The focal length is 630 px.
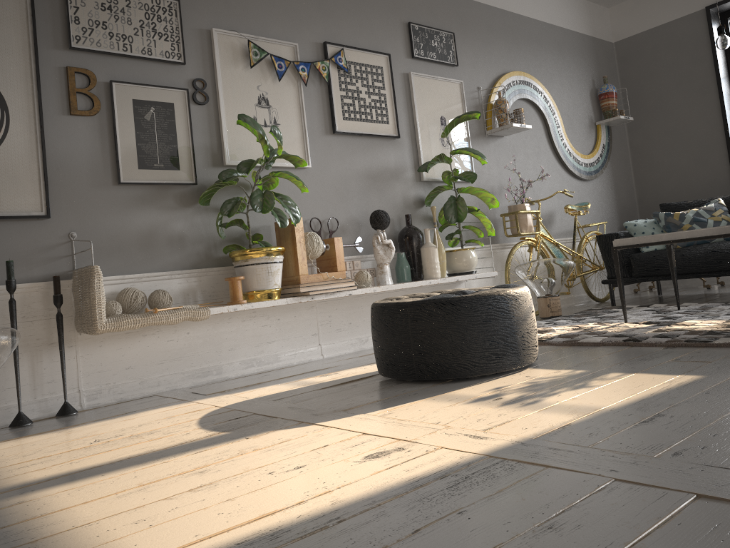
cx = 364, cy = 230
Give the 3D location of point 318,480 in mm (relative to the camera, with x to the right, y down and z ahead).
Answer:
(-108, 578, 1461)

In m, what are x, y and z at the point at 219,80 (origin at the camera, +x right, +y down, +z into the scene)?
(-0.82, -0.85, 3.57)

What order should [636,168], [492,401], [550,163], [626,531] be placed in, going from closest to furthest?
1. [626,531]
2. [492,401]
3. [550,163]
4. [636,168]

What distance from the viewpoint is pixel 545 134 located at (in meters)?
5.65

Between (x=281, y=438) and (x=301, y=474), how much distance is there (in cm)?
41

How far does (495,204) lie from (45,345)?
2995 mm

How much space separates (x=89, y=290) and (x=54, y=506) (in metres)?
1.37

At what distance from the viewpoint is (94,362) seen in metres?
2.97

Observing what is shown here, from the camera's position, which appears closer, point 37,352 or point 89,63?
point 37,352

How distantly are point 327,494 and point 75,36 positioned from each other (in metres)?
2.66

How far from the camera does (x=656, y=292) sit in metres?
5.91

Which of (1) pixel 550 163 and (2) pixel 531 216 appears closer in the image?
(2) pixel 531 216

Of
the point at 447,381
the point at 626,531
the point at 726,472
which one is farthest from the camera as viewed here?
the point at 447,381

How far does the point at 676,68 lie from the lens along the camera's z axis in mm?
6222

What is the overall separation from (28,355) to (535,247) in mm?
3628

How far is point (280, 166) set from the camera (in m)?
3.75

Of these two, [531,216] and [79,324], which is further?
[531,216]

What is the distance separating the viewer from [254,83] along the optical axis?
371cm

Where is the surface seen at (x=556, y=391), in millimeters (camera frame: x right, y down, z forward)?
(646, 541, 2128)

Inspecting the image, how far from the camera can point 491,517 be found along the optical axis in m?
1.13

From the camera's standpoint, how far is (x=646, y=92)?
21.2 ft

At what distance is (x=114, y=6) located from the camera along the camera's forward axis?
3.23 meters

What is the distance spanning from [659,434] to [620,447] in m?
0.14
